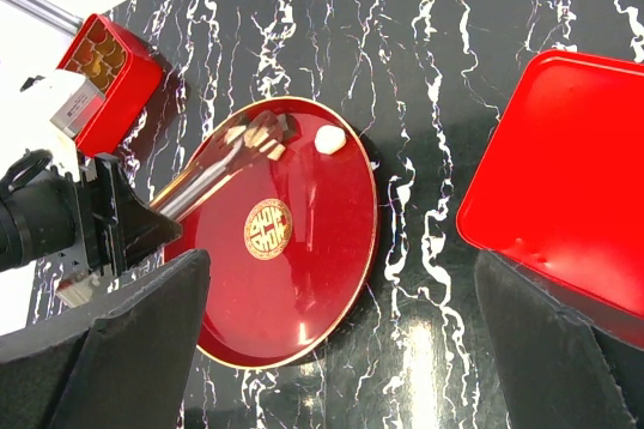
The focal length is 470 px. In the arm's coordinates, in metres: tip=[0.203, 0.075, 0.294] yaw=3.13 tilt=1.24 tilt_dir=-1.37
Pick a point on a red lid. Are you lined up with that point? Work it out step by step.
Red lid: at (605, 183)
Spot straight below the gripper: (524, 313)
Gap right in the picture ≈ 0.074 m
Gap up in the picture ≈ 0.097 m
Picture right, in the arm's axes = (cos(yaw), sin(yaw)) = (cos(3.13), sin(3.13)) = (-1.000, 0.012)
Picture up, in the arm's axes = (-sin(yaw), cos(yaw)) = (-0.012, -1.000)
Move = gap right × picture right + gap up × picture up = 0.074 × (-1.000, 0.012) + 0.097 × (-0.012, -1.000) = (-0.075, -0.096) m
New position = tip + move = (0.203, 0.075) + (-0.075, -0.096) = (0.128, -0.021) m
Length of the move = √((-0.075)² + (-0.096)²) = 0.122 m
Lined up (within 0.02 m)? 0.122 ≥ 0.02, so no
